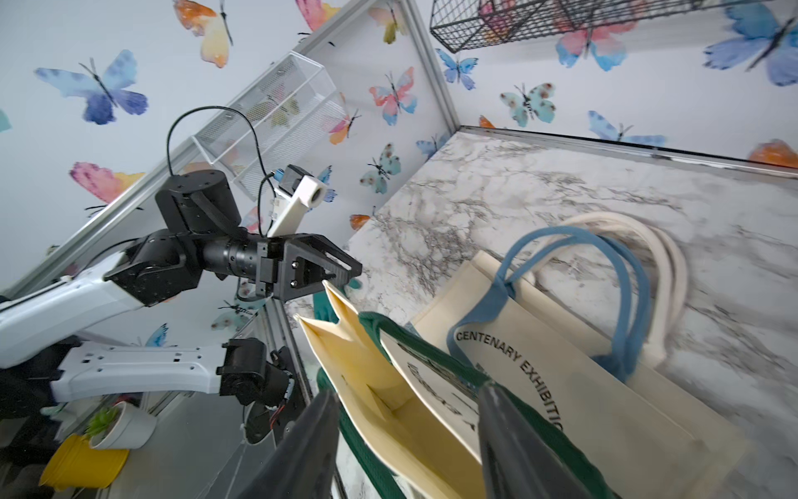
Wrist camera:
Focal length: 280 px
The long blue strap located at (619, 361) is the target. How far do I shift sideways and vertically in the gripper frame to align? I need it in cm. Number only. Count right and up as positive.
[24.7, -16.2]
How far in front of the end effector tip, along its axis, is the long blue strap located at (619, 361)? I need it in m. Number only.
0.171
